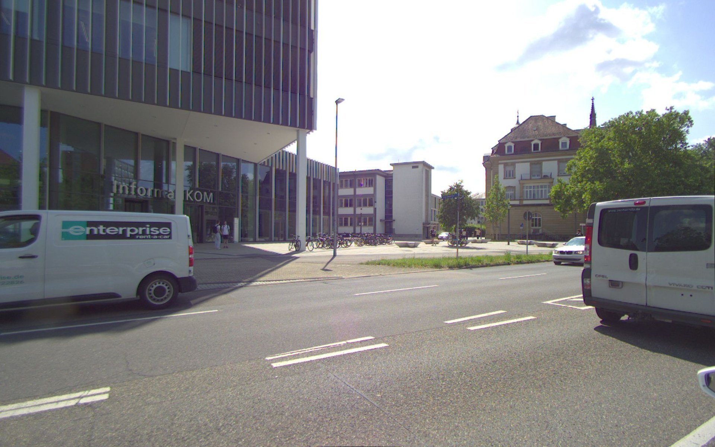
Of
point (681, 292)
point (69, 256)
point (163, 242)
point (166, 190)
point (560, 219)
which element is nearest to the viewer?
point (681, 292)

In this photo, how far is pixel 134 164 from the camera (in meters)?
26.4

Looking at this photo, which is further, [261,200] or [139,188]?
[261,200]

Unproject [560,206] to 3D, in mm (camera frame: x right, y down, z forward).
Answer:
(28019, -2617, 51254)

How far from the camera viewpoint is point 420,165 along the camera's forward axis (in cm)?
6378

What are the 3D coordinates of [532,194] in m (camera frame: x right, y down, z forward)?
(29.87, -5.33, 63.45)

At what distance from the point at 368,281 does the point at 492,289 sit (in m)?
3.43

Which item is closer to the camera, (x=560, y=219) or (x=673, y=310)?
(x=673, y=310)

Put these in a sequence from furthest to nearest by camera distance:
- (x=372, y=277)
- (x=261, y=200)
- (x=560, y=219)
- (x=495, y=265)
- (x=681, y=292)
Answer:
(x=560, y=219) > (x=261, y=200) > (x=495, y=265) > (x=372, y=277) > (x=681, y=292)

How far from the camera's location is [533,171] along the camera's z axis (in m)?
66.1

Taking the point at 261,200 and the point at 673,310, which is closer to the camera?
the point at 673,310

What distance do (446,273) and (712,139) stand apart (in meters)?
75.2

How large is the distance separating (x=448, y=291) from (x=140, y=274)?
6493 millimetres

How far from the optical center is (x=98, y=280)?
667cm

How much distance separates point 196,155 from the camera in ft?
102

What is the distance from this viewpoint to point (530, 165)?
6626 centimetres

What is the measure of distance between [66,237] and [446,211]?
102 feet

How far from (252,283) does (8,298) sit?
515cm

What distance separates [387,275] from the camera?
12457mm

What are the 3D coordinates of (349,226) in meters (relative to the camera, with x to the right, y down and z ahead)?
(-1.94, 0.01, 63.75)

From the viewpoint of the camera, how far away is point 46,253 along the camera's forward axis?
6.28 m

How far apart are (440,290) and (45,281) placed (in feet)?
25.4

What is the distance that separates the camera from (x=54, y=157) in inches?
869
